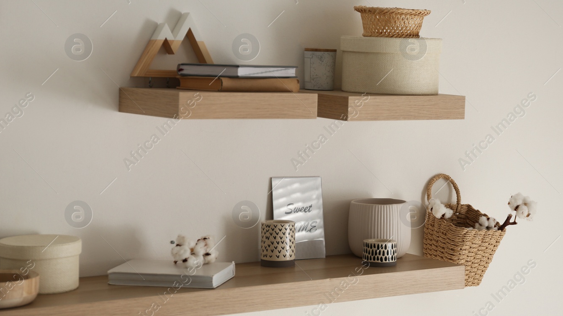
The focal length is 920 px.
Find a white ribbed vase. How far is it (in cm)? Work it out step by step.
Position in the image: (377, 223)
Edges: (348, 218), (411, 230)
Size in pixels = √((411 − 348)² + (230 − 218)²) = 64 px
Actual size ≈ 11.7 cm
Distance = focal length × actual size ÷ size in pixels = 920 × 11.7 ÷ 64 = 168.2 cm
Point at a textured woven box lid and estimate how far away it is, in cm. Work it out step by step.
Position in the image: (388, 44)
Edges: (340, 44), (440, 45)
Size in pixels = √((440 − 340)² + (45 − 44)²) = 100 px
Actual size ≈ 17.8 cm
Distance = focal length × actual size ÷ size in pixels = 920 × 17.8 ÷ 100 = 163.8 cm
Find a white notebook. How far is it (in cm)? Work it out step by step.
Position in the image: (170, 274)
Edges: (108, 273), (234, 274)
Size in pixels = √((234 − 108)² + (274 − 273)²) = 126 px
Actual size ≈ 20.3 cm
Distance = focal length × actual size ÷ size in pixels = 920 × 20.3 ÷ 126 = 148.2 cm
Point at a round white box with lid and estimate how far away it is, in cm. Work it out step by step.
Position in the image: (390, 64)
Edges: (342, 63), (438, 67)
Size in pixels = √((438 − 342)² + (67 − 63)²) = 96 px
Actual size ≈ 17.0 cm
Distance = focal length × actual size ÷ size in pixels = 920 × 17.0 ÷ 96 = 162.9 cm
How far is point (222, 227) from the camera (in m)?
1.64
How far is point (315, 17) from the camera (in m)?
1.70
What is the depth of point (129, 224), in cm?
156.6
